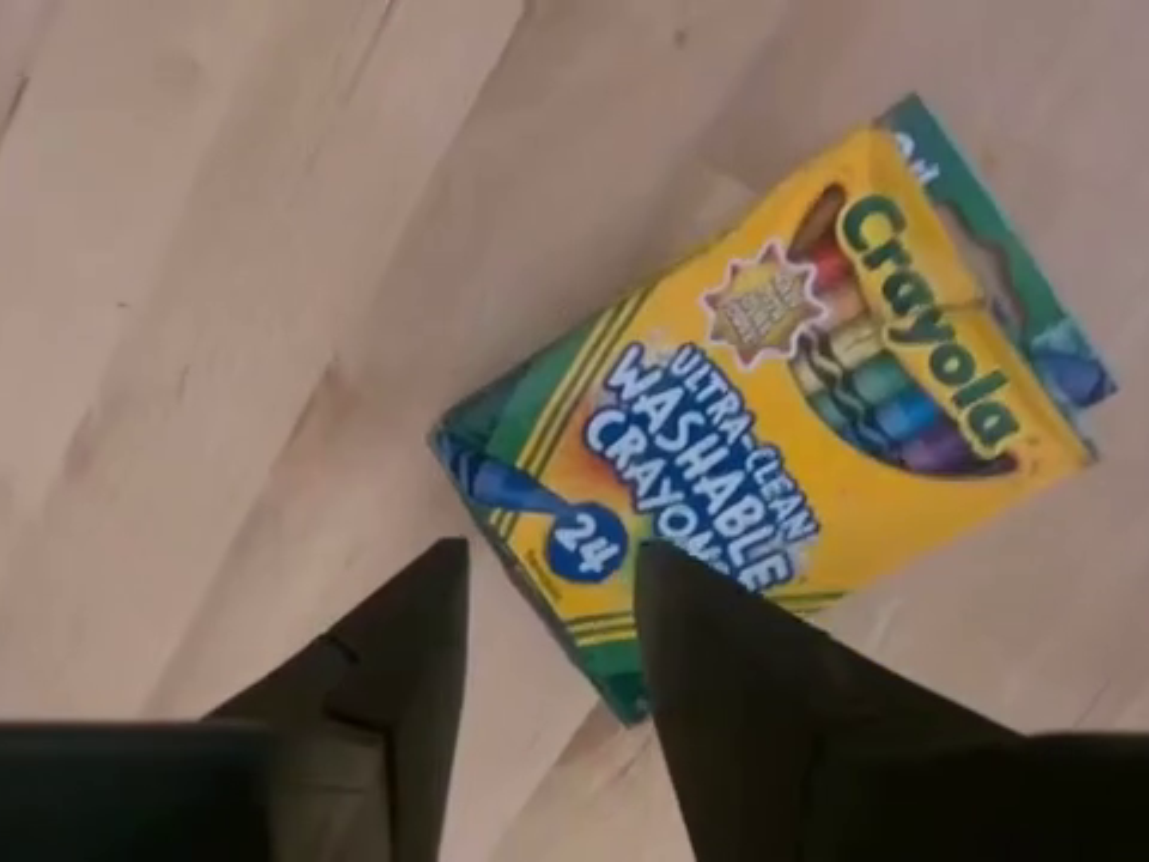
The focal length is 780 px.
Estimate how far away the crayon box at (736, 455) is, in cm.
15.4
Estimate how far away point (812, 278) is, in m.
0.14
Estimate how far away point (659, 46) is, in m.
0.16
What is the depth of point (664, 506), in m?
0.15
